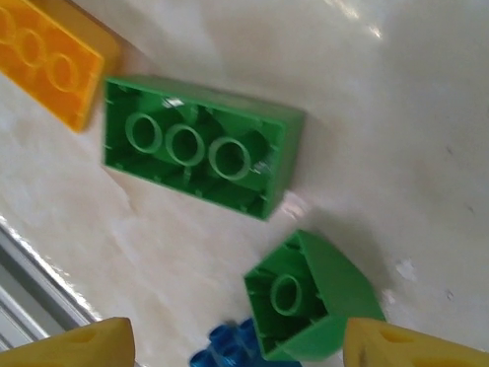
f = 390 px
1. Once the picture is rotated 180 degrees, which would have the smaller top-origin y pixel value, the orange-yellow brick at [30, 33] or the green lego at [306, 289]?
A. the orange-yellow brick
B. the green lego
B
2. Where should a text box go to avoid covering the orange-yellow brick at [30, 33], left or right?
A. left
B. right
B
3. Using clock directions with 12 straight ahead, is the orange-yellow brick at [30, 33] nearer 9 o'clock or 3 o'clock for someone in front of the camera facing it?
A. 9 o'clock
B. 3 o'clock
B
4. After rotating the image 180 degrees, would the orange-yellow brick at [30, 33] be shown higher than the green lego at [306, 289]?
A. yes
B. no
B
